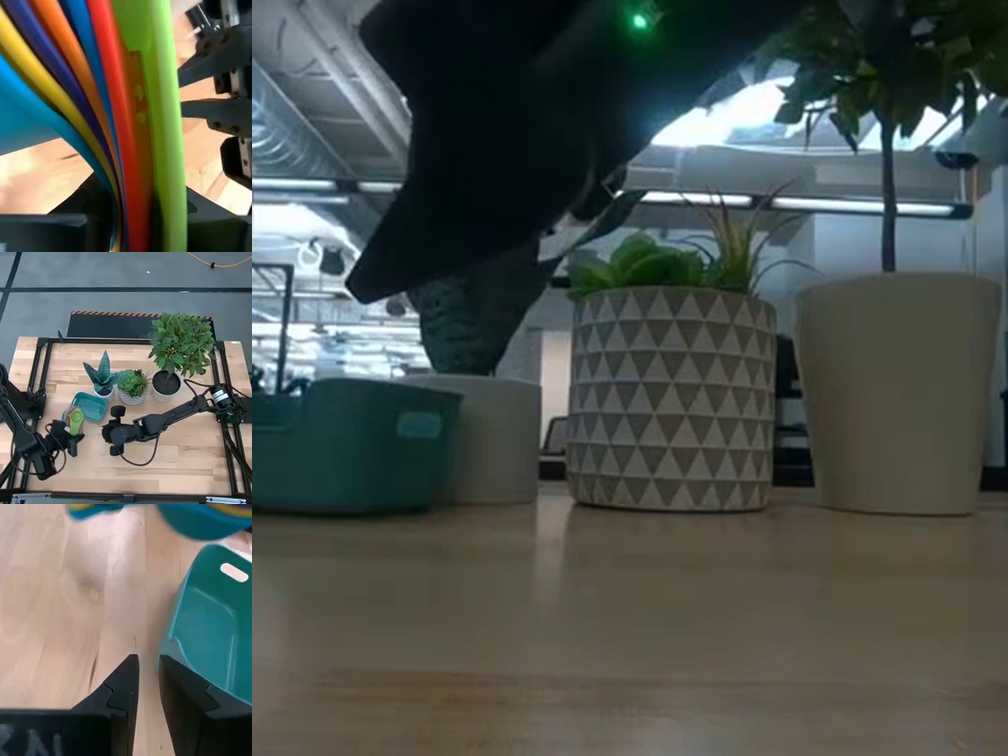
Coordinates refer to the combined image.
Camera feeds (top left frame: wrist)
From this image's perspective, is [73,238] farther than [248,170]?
No

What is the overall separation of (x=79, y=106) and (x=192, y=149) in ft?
1.179

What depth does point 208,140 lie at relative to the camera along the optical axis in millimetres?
454

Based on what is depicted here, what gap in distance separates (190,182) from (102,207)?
1.034 feet

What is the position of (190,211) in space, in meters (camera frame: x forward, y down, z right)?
(0.062, 0.023, 0.017)

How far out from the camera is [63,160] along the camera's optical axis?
223 millimetres

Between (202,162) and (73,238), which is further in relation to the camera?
(202,162)

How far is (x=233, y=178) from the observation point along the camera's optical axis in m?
0.222

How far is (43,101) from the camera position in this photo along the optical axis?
5.9 centimetres

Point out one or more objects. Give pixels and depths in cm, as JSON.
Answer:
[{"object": "stacked flat handles", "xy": [137, 188], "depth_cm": 5.7}]

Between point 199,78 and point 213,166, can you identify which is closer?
point 199,78

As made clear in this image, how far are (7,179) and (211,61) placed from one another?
0.189m

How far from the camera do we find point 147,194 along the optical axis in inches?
2.27

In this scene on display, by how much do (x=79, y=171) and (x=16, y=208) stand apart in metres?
0.073

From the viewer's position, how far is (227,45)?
0.172m

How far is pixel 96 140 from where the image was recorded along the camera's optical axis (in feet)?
0.212

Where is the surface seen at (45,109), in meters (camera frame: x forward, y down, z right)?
(0.059, -0.004, -0.022)

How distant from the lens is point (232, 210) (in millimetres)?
405
